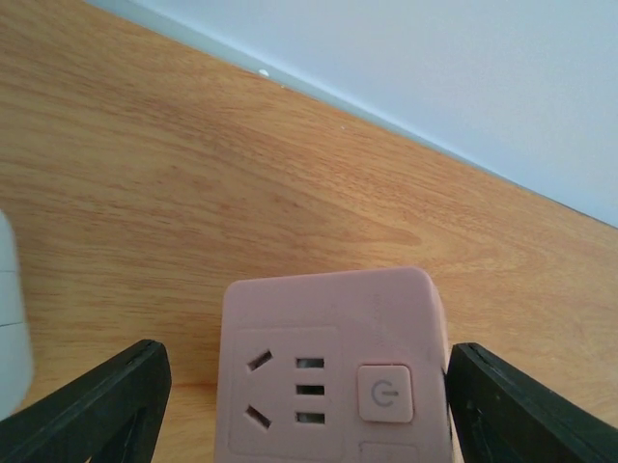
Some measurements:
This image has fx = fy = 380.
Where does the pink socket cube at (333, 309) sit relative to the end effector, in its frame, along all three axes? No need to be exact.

0.01 metres right, 0.02 metres up, 0.00 metres back.

